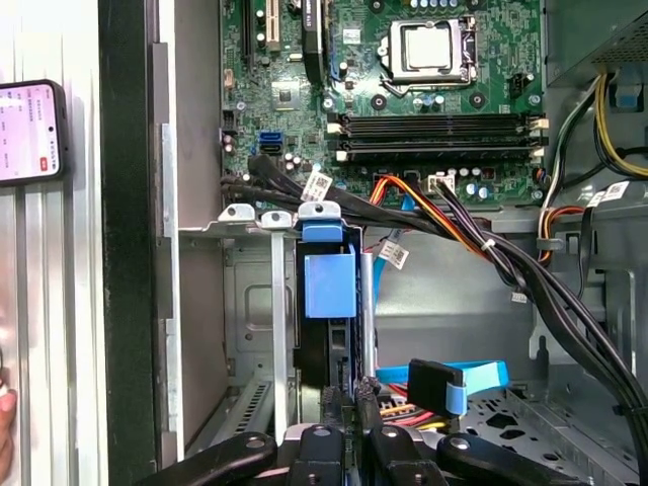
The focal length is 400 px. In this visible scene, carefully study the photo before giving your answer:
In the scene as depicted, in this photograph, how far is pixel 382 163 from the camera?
29.9 cm

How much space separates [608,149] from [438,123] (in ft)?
0.379

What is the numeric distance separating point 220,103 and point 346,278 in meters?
0.206

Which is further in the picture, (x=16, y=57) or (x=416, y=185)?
(x=16, y=57)

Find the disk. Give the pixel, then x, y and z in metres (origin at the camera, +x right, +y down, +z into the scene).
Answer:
(328, 303), at (0.002, 0.022, 0.166)

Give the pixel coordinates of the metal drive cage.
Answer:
(253, 303)

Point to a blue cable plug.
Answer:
(440, 383)

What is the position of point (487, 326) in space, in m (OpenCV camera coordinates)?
(0.133, 0.063, 0.322)

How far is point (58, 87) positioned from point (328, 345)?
1.021 ft

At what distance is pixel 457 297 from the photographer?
0.323 m

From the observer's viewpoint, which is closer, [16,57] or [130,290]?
[130,290]

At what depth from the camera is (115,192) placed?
0.150 metres

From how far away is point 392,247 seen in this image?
10.62 inches

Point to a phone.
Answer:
[25, 132]

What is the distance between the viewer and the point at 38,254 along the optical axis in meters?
0.329

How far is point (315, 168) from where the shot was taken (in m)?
0.301

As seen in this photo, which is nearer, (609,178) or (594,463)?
(594,463)

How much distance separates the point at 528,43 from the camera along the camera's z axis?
11.94 inches

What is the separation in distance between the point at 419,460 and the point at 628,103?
347 millimetres

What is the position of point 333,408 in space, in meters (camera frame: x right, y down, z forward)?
(0.004, 0.061, 0.153)

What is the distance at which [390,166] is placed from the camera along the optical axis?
0.297 m
